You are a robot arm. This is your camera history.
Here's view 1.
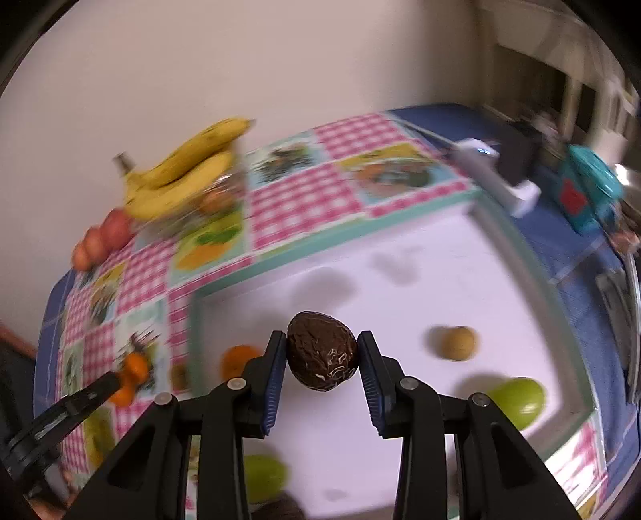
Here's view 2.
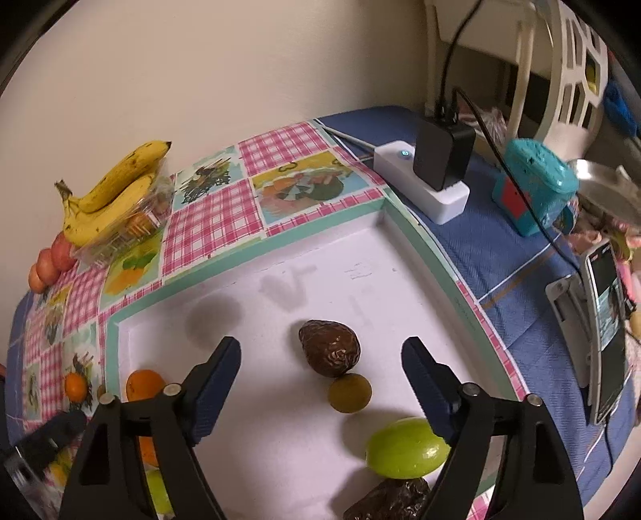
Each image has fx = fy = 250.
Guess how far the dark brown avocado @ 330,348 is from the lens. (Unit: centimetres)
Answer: roughly 13.9 centimetres
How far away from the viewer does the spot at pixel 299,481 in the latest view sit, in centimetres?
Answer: roughly 12.2 centimetres
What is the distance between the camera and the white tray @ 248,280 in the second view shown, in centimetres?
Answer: roughly 20.8 centimetres
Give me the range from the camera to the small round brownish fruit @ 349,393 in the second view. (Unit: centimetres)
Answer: roughly 13.4 centimetres
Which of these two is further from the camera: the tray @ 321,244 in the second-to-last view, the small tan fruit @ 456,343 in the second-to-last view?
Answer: the tray
